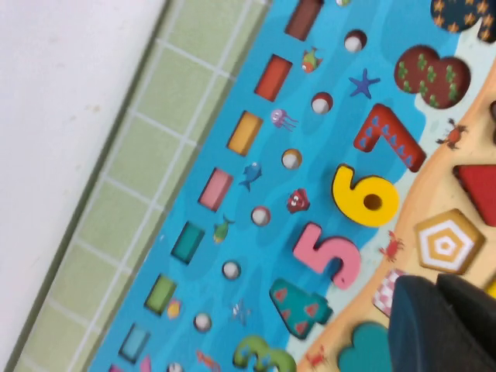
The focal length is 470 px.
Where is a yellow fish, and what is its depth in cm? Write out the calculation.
Position in the image: (174, 306)
Edges: (170, 318), (177, 300)
Size in pixels = √((177 - 170)² + (318 - 300)²) = 19 px
Real size ≈ 1.3 cm
Distance from the camera = focal length · real size / size in pixels = 470 · 1.3 / 19 = 32.2 cm
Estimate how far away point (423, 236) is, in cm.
27.2
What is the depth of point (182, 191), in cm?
30.0
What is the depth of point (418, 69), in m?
0.263
